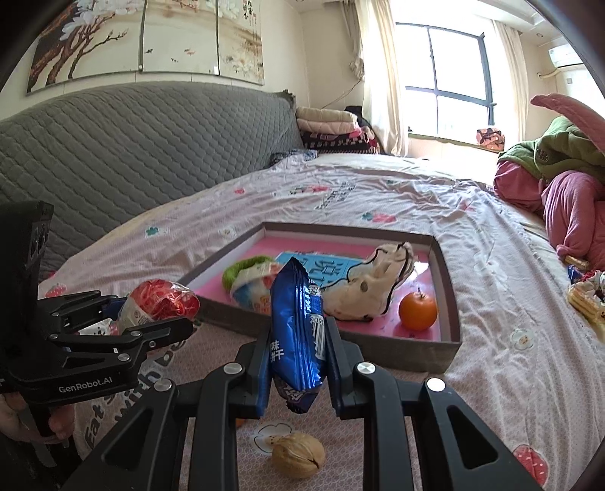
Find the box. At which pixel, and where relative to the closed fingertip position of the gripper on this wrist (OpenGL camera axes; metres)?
(450, 302), offset (0.148, -0.002, -0.065)

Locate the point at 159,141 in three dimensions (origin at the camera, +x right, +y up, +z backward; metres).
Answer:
(-0.544, 0.475, -0.678)

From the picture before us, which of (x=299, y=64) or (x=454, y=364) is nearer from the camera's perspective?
(x=454, y=364)

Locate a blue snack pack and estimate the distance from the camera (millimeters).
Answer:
(297,325), 98 millimeters

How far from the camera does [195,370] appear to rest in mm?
184

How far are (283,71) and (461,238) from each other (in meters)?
2.375

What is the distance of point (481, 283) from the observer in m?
0.250

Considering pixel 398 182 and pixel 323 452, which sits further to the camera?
pixel 398 182

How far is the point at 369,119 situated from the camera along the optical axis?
2.153 metres

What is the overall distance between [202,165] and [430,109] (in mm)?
3259

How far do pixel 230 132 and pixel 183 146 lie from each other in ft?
1.123

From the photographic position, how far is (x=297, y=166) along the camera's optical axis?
1030 millimetres

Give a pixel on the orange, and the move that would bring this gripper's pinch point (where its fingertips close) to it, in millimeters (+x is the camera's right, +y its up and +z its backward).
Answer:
[418,312], offset (104, -6, -57)

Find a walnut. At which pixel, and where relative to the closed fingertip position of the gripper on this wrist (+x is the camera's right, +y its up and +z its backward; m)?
(299, 455), offset (-0.002, -0.077, 0.026)

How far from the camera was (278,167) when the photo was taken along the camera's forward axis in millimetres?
968

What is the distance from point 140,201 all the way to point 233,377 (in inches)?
32.79

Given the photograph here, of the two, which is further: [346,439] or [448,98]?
[448,98]

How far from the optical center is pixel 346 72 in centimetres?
200.7

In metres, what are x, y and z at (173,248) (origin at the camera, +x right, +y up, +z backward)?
(-0.252, 0.032, -0.413)

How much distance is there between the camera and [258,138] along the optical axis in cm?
125.0

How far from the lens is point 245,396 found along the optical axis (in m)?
0.066
